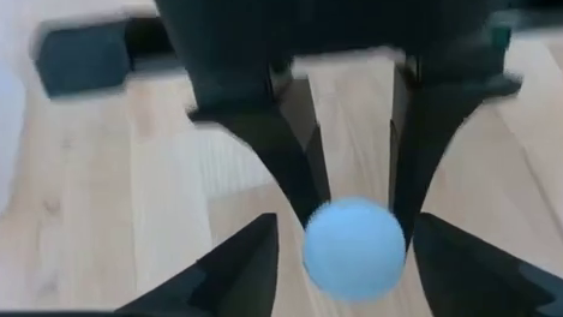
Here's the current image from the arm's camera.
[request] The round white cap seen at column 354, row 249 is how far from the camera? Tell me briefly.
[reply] Estimated at 97mm.
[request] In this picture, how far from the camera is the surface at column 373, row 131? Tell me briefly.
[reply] The camera is 237mm from the surface at column 373, row 131.
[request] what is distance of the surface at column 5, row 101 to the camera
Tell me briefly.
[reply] It's about 271mm away.
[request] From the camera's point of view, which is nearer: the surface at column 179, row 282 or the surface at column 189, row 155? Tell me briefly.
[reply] It's the surface at column 179, row 282.
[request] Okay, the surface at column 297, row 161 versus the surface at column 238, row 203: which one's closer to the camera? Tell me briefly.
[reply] The surface at column 297, row 161 is the nearer one.
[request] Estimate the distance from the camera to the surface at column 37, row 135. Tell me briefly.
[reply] I'd estimate 279mm.
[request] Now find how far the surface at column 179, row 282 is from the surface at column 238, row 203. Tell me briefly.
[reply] Straight line: 165mm.
